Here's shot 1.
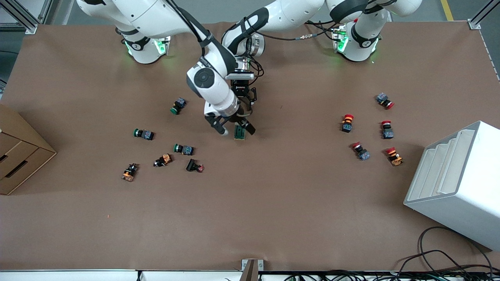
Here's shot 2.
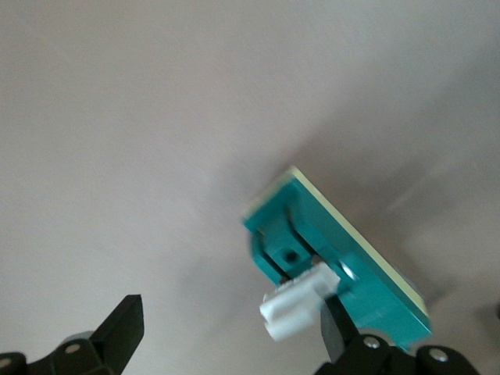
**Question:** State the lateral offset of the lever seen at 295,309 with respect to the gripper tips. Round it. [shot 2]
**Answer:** 0.03 meters to the right.

